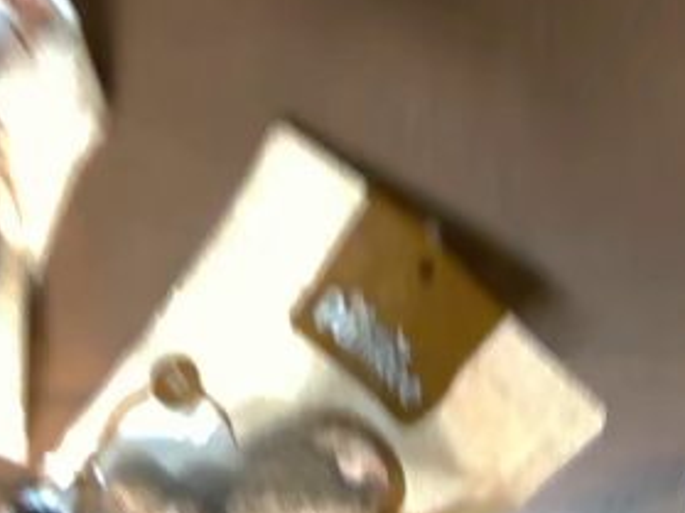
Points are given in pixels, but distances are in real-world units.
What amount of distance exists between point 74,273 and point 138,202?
1.74 inches

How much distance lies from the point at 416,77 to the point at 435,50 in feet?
0.04

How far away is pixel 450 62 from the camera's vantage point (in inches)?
12.38

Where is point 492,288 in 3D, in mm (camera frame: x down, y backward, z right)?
(12, -320, 56)

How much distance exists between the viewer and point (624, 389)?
0.32m

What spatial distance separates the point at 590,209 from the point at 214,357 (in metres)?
0.16

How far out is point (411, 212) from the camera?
321 mm

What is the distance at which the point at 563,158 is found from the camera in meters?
0.31

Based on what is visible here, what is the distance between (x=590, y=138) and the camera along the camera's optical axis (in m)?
0.31

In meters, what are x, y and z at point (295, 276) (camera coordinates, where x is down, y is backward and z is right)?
(0.008, -0.328, -0.020)

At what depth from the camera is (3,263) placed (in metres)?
0.32

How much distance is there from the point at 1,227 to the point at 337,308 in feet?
0.48

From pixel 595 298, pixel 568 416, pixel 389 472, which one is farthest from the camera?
pixel 595 298

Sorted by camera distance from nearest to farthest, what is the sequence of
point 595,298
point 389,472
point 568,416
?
point 568,416 → point 389,472 → point 595,298

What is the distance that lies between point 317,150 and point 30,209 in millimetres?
128

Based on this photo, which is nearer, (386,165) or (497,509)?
(497,509)

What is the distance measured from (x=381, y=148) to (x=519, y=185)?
0.05 meters

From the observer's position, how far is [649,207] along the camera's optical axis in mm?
311

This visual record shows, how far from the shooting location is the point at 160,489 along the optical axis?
0.32 m

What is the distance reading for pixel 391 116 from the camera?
0.32m

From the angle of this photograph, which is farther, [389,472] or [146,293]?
[146,293]

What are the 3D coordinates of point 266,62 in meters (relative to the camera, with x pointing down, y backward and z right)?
(-0.079, -0.323, -0.031)

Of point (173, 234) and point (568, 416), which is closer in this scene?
point (568, 416)
